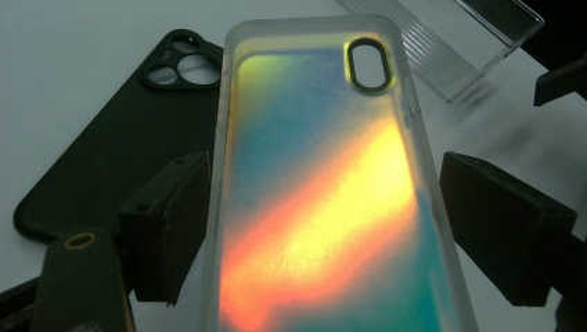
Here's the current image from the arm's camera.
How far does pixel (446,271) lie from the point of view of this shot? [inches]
3.0 inches
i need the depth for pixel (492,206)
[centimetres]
7.7 centimetres
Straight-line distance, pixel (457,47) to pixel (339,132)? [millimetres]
346 millimetres
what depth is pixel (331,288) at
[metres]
0.074 metres
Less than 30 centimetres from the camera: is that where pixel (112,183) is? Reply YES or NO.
YES
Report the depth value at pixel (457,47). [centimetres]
35.6 centimetres
